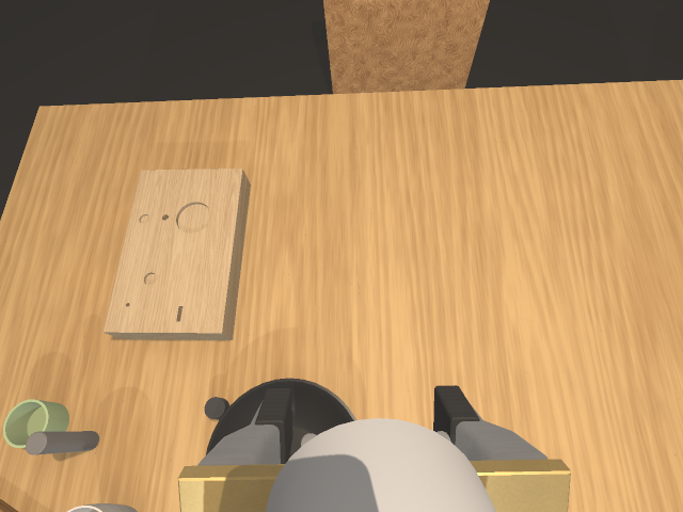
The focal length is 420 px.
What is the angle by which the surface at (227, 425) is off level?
approximately 60 degrees

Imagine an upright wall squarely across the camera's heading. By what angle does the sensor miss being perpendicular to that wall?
approximately 22 degrees

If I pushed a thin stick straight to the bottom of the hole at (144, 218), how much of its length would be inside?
approximately 3 mm

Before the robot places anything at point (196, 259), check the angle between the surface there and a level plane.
approximately 0 degrees

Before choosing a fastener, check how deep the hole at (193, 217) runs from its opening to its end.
approximately 6 mm

